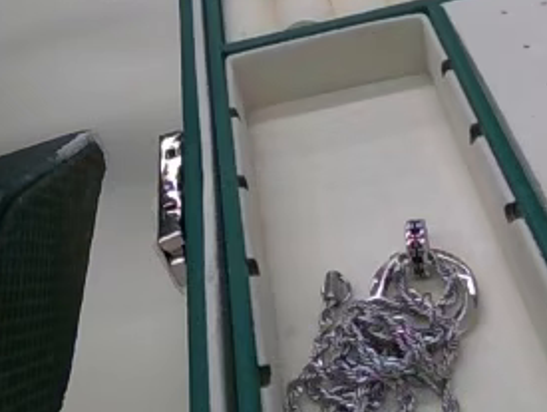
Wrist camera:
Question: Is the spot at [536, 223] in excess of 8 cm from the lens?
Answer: Yes.

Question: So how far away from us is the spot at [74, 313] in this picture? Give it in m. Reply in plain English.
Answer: Along the camera's viewing axis, the spot at [74, 313] is 0.09 m out.

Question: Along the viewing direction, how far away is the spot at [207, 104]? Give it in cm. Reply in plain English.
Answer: Looking through the camera, the spot at [207, 104] is about 17 cm away.

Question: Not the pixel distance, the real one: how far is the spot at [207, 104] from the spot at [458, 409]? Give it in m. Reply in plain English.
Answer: Straight-line distance, the spot at [207, 104] to the spot at [458, 409]: 0.08 m.

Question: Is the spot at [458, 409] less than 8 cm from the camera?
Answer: No.

